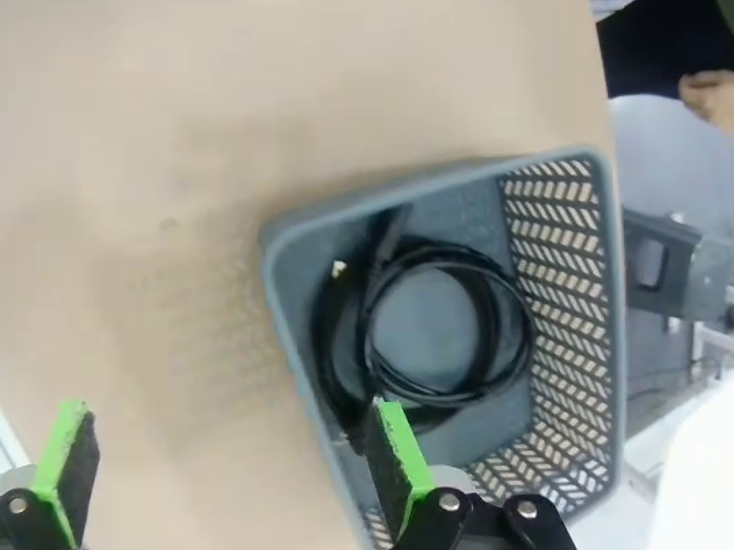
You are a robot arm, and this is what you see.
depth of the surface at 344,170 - 35.9 centimetres
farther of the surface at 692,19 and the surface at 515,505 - the surface at 692,19
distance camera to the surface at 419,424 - 42.0 centimetres
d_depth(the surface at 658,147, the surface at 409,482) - 134.3 centimetres
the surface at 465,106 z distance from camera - 37.5 centimetres
